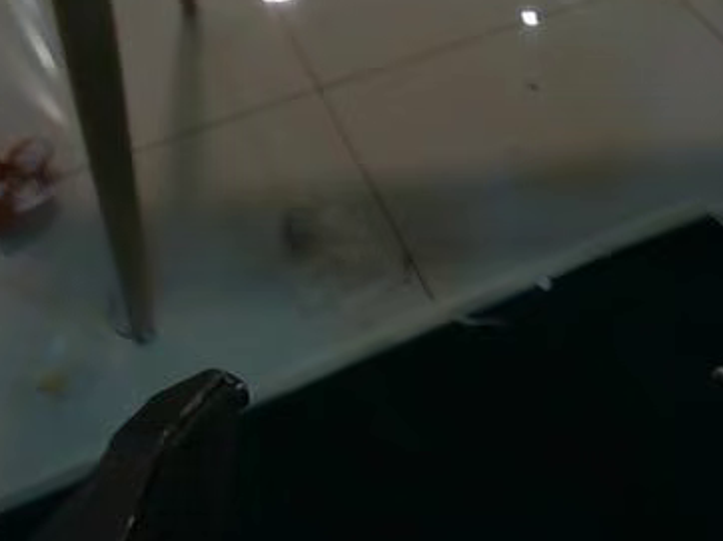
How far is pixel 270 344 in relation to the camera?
95.6cm

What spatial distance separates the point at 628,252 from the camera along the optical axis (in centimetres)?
97.0

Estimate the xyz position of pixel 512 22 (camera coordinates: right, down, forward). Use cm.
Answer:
(23.4, -38.3, 125.7)

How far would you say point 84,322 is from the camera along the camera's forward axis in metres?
1.01

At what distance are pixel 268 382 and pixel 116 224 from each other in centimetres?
23.6

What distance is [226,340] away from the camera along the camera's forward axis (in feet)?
3.17

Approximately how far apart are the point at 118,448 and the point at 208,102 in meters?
1.18

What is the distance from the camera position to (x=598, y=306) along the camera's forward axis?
0.93 metres

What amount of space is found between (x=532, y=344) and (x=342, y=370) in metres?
0.22

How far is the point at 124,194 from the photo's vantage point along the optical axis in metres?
0.87

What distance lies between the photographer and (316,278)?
1.01 meters

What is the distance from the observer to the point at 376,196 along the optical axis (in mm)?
1073

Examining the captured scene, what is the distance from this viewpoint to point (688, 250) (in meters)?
0.96

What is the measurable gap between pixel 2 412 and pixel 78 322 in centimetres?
13.2

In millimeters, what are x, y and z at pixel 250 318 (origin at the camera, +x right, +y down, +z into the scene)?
(-130, 57, 982)

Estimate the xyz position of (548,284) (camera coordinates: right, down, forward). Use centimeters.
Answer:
(22.2, 1.7, 95.7)
